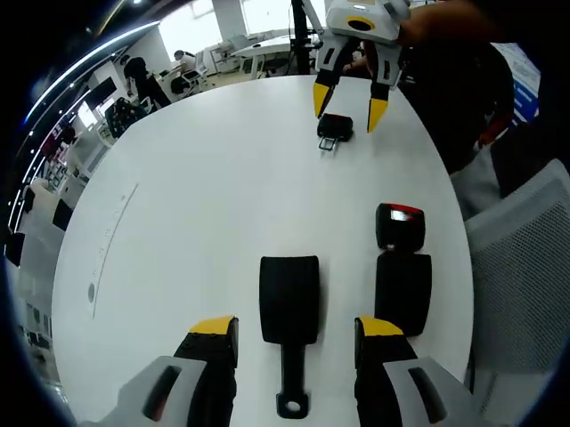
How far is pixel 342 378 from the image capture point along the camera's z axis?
12.7cm

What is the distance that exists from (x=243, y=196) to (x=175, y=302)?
155 millimetres

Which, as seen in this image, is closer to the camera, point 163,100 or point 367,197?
point 367,197

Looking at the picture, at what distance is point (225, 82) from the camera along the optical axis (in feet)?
7.746

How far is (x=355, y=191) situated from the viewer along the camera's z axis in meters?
0.214

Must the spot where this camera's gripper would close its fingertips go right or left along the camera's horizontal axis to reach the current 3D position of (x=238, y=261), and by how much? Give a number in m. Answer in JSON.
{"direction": "left", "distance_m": 0.063}

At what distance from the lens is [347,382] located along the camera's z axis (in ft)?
0.405

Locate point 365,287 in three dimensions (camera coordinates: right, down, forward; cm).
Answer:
(6.7, 5.8, 16.4)

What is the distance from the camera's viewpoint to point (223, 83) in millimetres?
2358

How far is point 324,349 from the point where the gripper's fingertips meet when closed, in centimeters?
6.2

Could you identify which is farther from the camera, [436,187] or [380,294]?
[436,187]

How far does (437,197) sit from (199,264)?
310 millimetres

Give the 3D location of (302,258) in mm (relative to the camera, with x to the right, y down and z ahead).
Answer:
(7, 26, 153)

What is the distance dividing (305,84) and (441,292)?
1.670 feet

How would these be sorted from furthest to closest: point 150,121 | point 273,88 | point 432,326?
1. point 150,121
2. point 273,88
3. point 432,326

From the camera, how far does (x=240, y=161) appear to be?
0.855 ft

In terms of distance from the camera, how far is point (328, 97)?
193 mm

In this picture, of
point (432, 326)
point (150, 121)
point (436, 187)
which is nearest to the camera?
point (432, 326)

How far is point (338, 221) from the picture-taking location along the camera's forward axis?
198 mm

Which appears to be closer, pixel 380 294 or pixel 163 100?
pixel 380 294

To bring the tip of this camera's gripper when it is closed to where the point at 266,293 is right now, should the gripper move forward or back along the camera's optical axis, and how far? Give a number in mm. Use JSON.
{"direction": "forward", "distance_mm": 28}

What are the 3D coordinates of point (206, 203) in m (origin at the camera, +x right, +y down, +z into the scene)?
(-0.118, -0.032, 0.233)

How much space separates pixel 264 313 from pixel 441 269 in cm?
18.7

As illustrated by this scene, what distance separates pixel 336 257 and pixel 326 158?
138 mm

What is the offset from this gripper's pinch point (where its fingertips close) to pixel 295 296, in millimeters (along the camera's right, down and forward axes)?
(-3, -4, 25)

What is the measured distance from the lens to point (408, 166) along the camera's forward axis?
22.4 cm

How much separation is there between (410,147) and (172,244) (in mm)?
380
